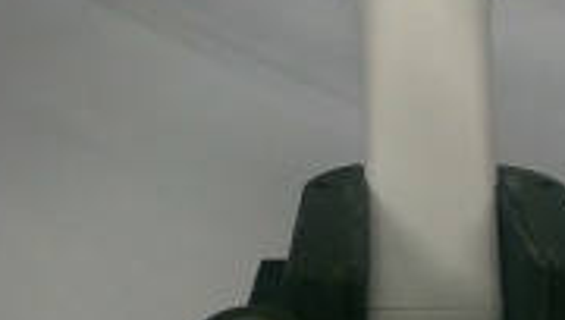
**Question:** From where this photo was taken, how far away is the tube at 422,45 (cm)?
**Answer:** 8.6

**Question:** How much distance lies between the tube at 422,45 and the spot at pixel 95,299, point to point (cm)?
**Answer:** 11.2

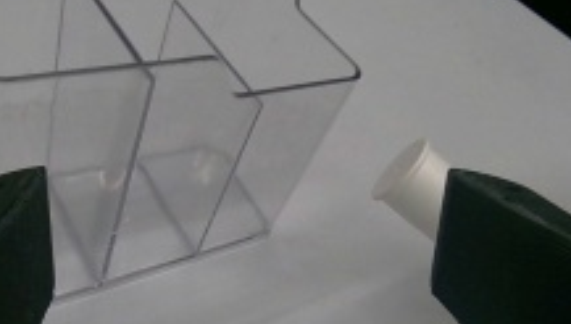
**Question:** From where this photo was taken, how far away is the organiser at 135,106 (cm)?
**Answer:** 14.4

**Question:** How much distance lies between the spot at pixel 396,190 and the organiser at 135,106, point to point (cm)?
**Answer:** 9.6

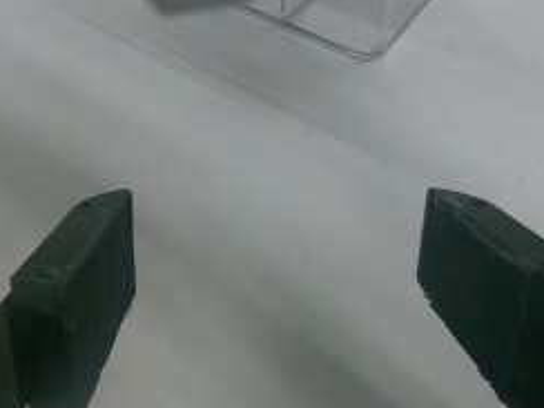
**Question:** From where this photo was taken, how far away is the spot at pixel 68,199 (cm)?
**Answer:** 17.3

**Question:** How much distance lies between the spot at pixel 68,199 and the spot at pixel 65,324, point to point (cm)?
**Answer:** 12.1

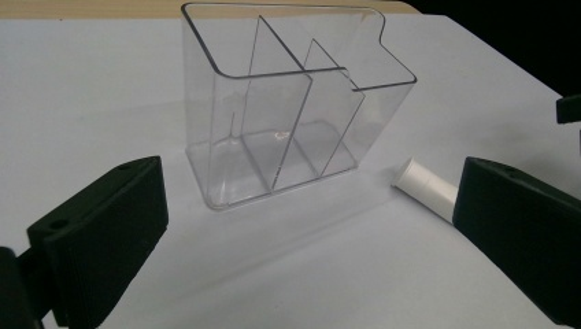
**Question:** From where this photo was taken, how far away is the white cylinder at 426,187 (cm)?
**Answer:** 22.5

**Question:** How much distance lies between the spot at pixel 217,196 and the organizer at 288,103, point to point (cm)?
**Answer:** 7.9

